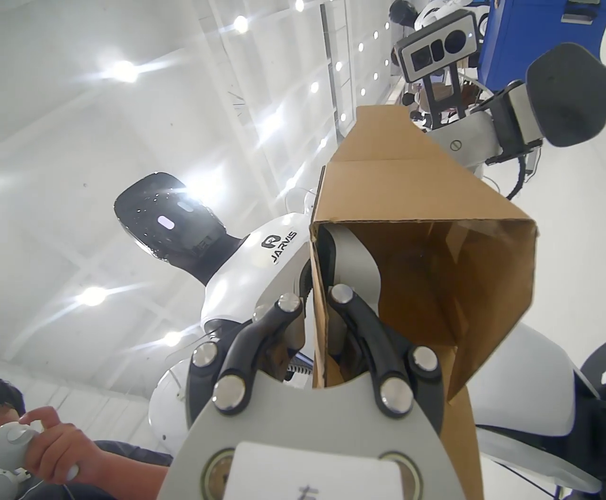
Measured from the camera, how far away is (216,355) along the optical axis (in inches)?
2.72

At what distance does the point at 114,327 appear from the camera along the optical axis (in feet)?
10.86

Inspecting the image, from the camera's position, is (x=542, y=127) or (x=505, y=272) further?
(x=542, y=127)

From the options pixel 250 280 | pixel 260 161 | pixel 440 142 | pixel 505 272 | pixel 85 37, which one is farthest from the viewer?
pixel 260 161

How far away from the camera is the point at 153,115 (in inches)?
121.12

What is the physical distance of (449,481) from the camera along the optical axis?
0.04 metres

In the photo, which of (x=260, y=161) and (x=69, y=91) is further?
(x=260, y=161)

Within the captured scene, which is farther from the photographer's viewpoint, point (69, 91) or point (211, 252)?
point (69, 91)

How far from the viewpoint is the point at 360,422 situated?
0.167ft

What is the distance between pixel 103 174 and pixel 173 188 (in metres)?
3.41

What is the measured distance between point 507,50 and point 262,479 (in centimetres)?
137.6

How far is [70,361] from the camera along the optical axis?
3.00m

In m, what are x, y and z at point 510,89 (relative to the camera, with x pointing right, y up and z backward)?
(0.140, 0.103, -0.151)

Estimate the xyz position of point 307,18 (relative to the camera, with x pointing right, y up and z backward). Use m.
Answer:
(-0.015, 4.204, -4.215)

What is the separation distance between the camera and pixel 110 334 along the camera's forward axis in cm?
328.6

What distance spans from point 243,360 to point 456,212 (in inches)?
3.46

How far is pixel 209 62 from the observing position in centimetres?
336.1

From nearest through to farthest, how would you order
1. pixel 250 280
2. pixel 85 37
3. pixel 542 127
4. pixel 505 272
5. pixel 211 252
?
pixel 505 272 → pixel 542 127 → pixel 250 280 → pixel 211 252 → pixel 85 37

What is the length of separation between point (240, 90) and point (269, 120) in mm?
713

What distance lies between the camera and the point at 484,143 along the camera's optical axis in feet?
0.58

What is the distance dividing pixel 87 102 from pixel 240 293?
380.2 cm

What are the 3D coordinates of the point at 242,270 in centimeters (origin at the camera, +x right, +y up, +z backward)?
(-10.9, -5.5, -38.4)

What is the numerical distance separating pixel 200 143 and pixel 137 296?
261.7cm
